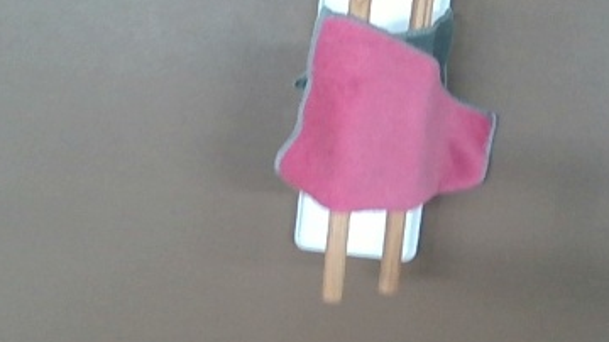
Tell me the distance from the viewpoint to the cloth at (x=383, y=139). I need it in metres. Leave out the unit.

0.446

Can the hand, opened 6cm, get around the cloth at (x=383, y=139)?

no

